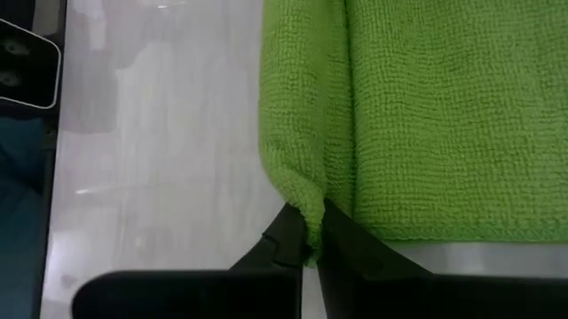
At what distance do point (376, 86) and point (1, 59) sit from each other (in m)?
0.20

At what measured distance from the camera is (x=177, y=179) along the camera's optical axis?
14.0cm

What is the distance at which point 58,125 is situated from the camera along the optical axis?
0.554ft

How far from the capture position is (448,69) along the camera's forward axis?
0.11 m

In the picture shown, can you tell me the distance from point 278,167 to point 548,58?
101 millimetres

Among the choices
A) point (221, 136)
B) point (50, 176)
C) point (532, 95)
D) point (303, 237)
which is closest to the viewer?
point (303, 237)

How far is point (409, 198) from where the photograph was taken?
99mm

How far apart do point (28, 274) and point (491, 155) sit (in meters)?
0.24

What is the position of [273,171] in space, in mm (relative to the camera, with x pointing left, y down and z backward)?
(4, 4, -100)

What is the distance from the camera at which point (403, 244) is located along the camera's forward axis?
106 millimetres

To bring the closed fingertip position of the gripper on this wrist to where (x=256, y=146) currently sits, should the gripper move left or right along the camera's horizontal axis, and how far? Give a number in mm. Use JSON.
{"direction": "left", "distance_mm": 23}

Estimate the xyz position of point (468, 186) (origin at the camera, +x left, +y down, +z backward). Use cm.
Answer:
(-6.3, 0.9, -9.8)

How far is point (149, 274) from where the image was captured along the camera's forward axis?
0.04 meters

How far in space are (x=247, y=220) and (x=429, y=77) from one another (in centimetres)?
9.4

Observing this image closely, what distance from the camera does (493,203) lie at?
0.312 feet

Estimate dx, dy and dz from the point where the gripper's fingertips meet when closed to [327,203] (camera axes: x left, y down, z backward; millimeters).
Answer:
(-5, -3, 7)

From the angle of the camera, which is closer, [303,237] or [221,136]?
[303,237]

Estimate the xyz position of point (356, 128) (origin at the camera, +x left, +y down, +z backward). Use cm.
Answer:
(-2.8, -1.2, -11.2)

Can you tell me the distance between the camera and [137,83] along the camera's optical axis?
154mm

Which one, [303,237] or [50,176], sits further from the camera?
[50,176]

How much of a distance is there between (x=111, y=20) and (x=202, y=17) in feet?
0.20

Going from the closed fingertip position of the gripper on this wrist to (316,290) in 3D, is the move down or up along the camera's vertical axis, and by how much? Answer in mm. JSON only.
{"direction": "down", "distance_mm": 34}

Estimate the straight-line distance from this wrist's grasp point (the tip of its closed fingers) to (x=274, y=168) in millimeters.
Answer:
23

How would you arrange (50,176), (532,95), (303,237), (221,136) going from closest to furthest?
(303,237) → (532,95) → (221,136) → (50,176)

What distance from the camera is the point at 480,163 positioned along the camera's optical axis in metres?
0.10

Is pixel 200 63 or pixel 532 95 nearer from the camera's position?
pixel 532 95

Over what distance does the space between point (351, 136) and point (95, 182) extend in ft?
0.46
